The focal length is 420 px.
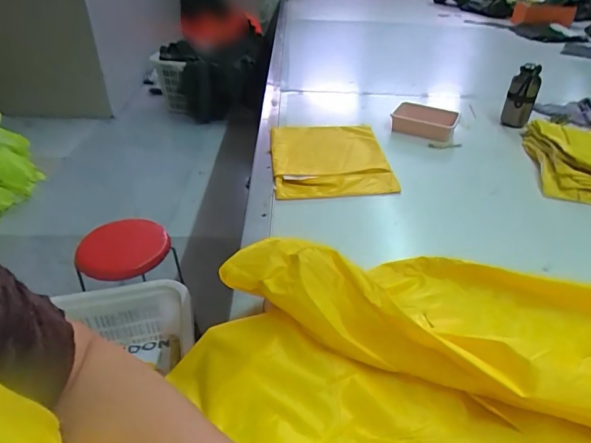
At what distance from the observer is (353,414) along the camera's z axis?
0.483m

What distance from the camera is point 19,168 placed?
6.899ft

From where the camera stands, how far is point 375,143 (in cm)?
107.4

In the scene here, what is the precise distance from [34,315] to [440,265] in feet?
1.869

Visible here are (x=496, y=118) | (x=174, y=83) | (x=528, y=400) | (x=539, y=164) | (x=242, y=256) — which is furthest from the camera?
(x=174, y=83)

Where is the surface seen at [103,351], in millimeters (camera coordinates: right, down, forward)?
(-130, 88, 294)

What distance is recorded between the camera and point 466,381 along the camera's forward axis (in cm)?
47.7

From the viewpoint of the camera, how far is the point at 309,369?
518mm

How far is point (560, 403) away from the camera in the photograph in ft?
1.399

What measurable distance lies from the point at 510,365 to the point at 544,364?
0.036m

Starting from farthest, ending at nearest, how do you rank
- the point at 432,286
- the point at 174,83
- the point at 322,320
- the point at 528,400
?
1. the point at 174,83
2. the point at 432,286
3. the point at 322,320
4. the point at 528,400

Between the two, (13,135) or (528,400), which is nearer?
(528,400)

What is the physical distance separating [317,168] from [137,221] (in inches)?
26.52

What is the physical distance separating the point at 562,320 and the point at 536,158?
568 mm

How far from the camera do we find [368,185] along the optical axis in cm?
90.4

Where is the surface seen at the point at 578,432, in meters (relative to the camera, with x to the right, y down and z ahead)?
(0.327, 0.244, 0.468)

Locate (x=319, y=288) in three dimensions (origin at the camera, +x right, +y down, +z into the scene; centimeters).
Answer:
(3.2, 8.6, 54.6)

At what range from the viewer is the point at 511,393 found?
44.8 centimetres

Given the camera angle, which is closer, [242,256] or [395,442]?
[395,442]

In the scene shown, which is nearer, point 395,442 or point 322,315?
point 395,442

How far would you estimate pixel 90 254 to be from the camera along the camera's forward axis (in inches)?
54.18

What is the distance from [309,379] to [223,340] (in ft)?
0.430

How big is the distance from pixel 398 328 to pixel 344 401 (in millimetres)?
107
